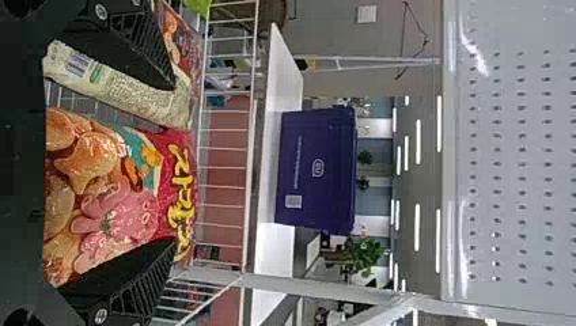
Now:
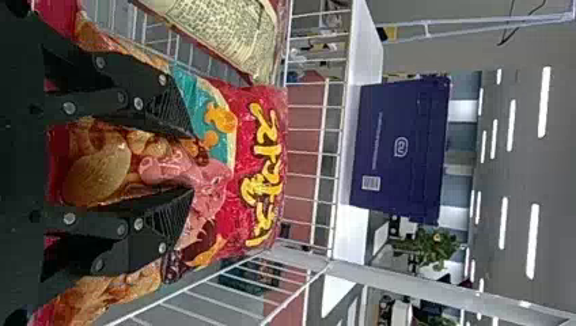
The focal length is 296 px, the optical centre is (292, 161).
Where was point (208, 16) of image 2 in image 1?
[130, 93]
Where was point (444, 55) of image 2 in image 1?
[357, 83]
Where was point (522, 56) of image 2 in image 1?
[416, 87]
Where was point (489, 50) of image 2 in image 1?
[391, 81]
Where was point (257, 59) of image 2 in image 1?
[173, 114]
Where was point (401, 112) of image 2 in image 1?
[317, 136]
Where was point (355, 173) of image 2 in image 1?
[278, 193]
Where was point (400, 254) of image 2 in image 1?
[332, 265]
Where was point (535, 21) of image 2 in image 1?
[418, 62]
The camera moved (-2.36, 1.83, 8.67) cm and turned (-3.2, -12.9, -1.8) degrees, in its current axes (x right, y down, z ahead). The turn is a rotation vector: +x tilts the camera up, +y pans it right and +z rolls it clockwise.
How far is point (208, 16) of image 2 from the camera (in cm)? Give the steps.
In image 1: (130, 93)
Lens distortion: small
With the camera's turn undone = (130, 93) rotated by (3.2, 12.9, 1.8) degrees = (209, 78)
Parallax in y = 78 - 16 = 62 px
Pixels from centre = 78 - 161 = -83 px
Depth = (focal length * move down - pixels from centre * move ahead) / parallax = (296 * 1.83 - (-83) * 8.67) / 62 = (541.68 - (-719.61)) / 62 = 1261.29 / 62 = 20.3 cm
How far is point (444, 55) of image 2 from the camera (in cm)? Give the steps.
In image 1: (357, 83)
Lens distortion: small
With the camera's turn undone = (357, 83) rotated by (3.2, 12.9, 1.8) degrees = (437, 61)
Parallax in x = 437 - 444 = -7 px, too small to triangulate
Estimated depth: about 205.1 cm
